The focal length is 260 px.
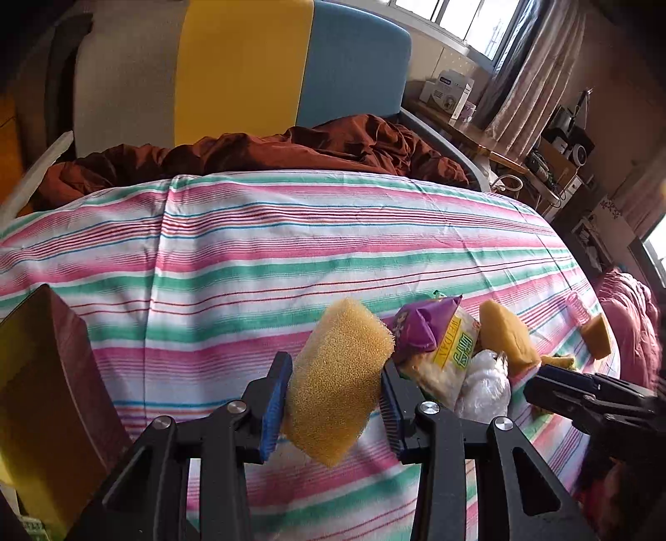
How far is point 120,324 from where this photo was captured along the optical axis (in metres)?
0.143

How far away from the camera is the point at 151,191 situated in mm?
219

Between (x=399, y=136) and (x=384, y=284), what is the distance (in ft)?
1.480

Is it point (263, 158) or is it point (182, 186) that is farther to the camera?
point (263, 158)

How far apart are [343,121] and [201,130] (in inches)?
17.92

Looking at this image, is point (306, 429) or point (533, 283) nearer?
point (306, 429)

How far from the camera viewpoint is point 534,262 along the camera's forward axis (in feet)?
1.191

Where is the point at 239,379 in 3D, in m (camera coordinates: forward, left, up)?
(0.152, 0.060, -0.058)

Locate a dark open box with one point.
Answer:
[46, 395]

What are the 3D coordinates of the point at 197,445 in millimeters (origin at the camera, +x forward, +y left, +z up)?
(61, 42, -48)

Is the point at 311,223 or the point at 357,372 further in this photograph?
the point at 311,223

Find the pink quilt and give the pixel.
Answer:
(629, 316)

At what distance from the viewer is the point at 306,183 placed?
0.290 metres

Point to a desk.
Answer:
[491, 146]

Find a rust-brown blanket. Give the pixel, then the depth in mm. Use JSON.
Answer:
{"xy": [271, 150], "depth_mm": 288}

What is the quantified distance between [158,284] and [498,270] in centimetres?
39.9

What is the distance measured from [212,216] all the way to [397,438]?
241mm

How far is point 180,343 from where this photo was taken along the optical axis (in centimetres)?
15.8

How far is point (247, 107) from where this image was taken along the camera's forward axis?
58.1 cm

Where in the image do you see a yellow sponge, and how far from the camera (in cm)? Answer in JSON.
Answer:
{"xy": [339, 383], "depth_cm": 9.9}

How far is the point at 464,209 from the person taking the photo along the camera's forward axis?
0.375 metres

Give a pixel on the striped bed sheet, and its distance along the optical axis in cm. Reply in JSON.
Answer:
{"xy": [250, 258], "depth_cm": 20.7}

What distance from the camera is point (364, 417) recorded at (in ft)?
0.325
